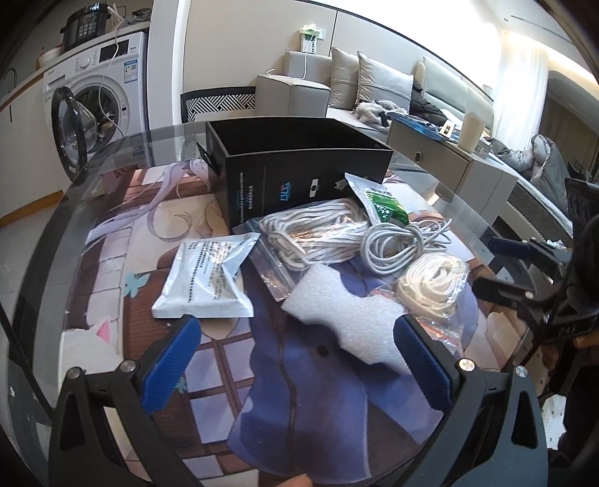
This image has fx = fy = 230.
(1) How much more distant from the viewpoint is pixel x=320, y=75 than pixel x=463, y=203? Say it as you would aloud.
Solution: Ninety-two centimetres
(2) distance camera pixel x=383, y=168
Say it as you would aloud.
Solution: Twenty-three centimetres
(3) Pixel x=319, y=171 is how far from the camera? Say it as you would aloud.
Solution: Twenty centimetres
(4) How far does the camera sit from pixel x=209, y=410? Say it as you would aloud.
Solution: Ten centimetres
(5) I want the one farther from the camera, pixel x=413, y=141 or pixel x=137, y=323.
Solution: Pixel x=413, y=141
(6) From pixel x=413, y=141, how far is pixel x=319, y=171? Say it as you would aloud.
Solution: Seventy-nine centimetres
